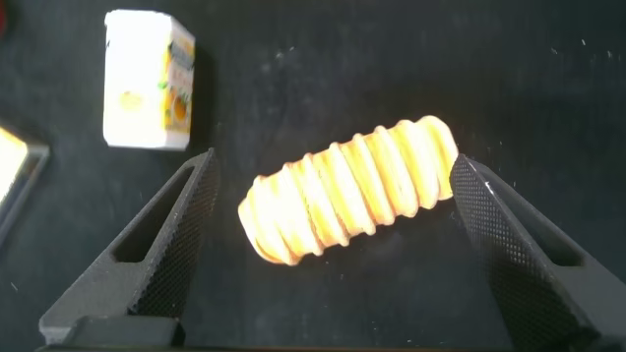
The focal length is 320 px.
[INFO] the bread loaf @ (347, 191) range from camera: 19.1cm
[INFO] the surface at (509, 29) distance to camera: 21.6cm
[INFO] camera depth of the surface at (338, 100): 22.5cm
[INFO] the surface at (483, 239) depth: 10.4cm
[INFO] greater camera distance (the surface at (475, 205), the surface at (45, 87)): the surface at (45, 87)
[INFO] the bread loaf @ (347, 191) ↔ the surface at (509, 29) distance: 15.7cm
[INFO] camera depth of the surface at (117, 165): 23.6cm
[INFO] the surface at (327, 245) depth (from camera): 20.2cm
